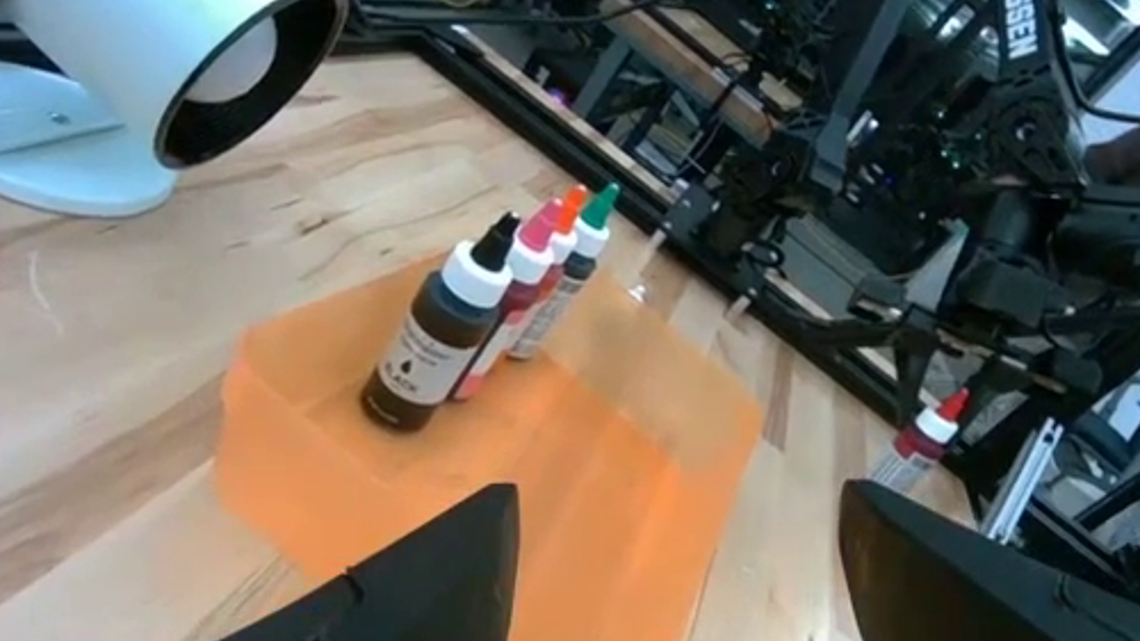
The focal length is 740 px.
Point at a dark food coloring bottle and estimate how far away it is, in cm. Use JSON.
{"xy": [422, 363], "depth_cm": 33.6}
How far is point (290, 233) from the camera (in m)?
0.429
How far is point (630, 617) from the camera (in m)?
0.373
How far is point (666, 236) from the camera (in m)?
0.762
